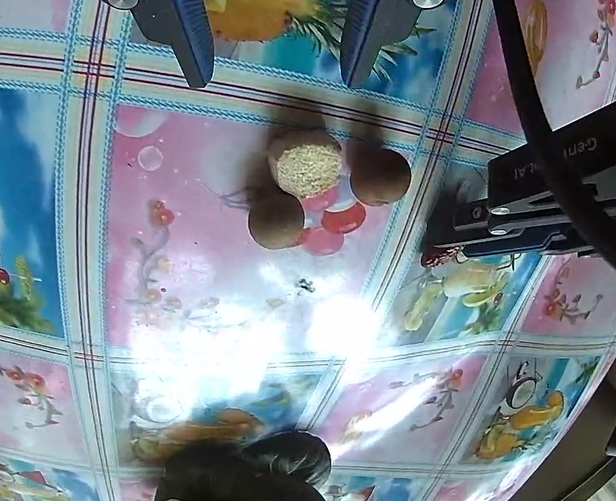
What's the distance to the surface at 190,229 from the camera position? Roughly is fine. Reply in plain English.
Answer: From the viewpoint of this photo, the surface at 190,229 is 166mm away.
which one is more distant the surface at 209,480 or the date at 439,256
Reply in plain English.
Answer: Of the surface at 209,480 and the date at 439,256, the one farther from the camera is the surface at 209,480.
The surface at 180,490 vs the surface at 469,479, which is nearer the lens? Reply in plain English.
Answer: Between the surface at 180,490 and the surface at 469,479, the one closer to the camera is the surface at 180,490.
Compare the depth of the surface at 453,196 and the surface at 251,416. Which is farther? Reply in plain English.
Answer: From the camera's viewpoint, the farther of the surface at 453,196 and the surface at 251,416 is the surface at 251,416.
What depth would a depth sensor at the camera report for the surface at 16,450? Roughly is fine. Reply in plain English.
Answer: The surface at 16,450 appears at a camera distance of 229mm.
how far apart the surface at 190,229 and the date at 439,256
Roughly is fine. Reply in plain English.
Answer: The real-world distance between the surface at 190,229 and the date at 439,256 is approximately 132mm.
